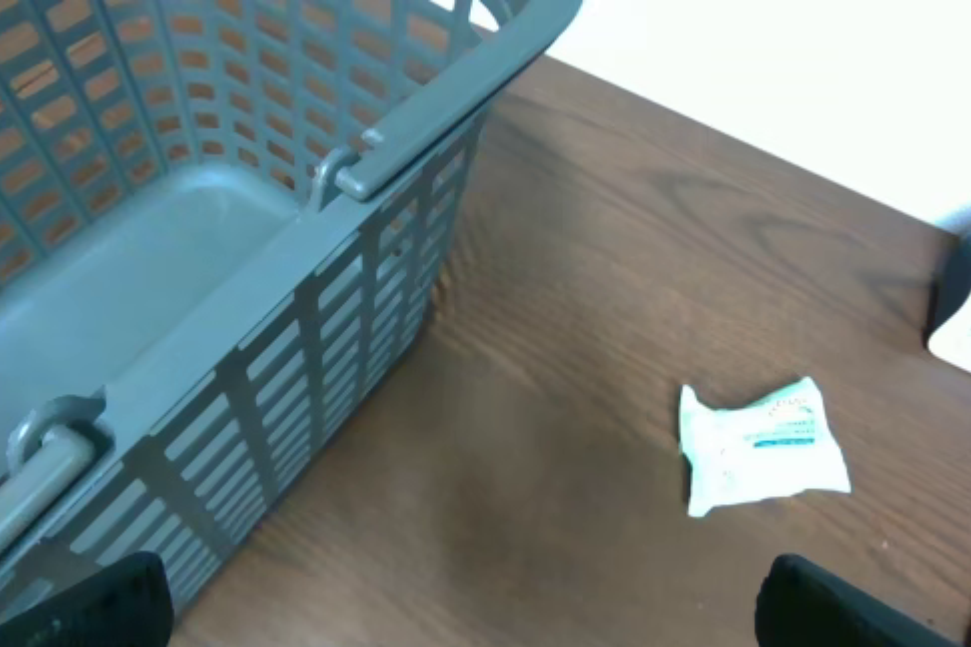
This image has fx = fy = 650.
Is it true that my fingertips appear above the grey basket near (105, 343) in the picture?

no

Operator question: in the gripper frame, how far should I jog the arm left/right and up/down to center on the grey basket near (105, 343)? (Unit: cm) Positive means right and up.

-23.5, -10.5

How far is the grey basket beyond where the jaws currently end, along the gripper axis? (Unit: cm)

31.9

